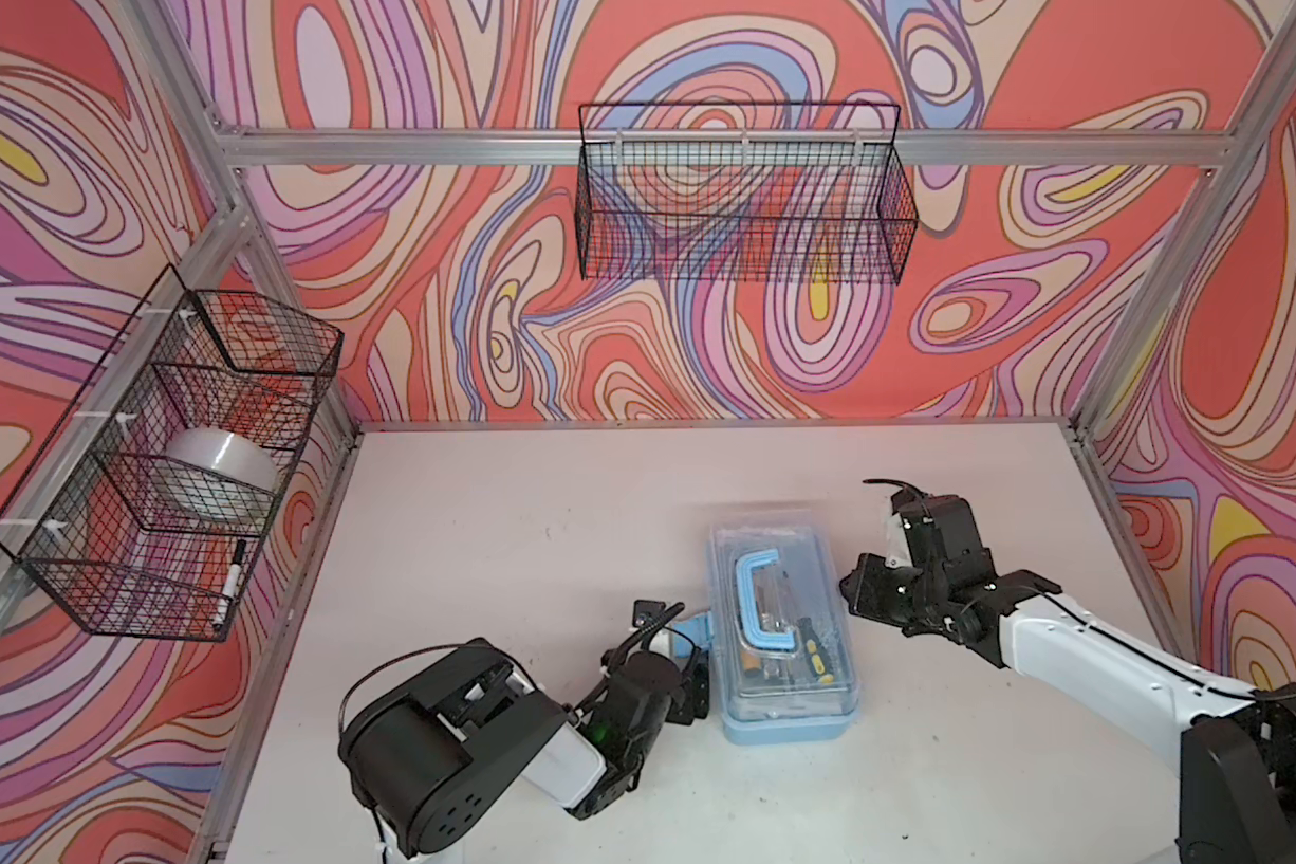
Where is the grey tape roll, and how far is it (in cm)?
(223, 473), 73.0 cm
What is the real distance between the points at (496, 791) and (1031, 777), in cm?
64.4
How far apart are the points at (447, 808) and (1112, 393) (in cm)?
115.3
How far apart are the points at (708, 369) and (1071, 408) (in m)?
0.606
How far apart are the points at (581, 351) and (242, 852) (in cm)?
76.7
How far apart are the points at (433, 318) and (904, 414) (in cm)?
75.3
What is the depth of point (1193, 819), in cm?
47.1
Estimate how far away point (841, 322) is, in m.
1.149
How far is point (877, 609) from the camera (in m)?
0.814
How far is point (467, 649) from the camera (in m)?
0.564
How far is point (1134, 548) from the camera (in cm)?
114.5
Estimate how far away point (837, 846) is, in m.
0.832
